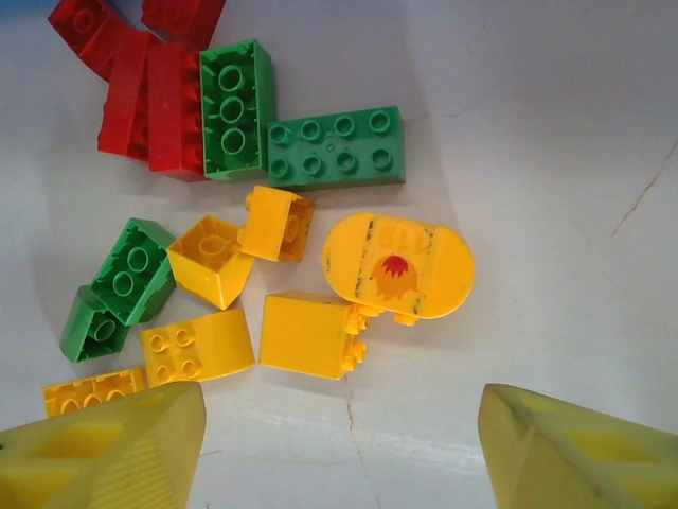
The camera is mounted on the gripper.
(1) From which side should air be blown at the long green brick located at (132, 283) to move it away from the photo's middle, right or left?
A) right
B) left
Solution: A)
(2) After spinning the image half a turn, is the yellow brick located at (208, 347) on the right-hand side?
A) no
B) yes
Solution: B)
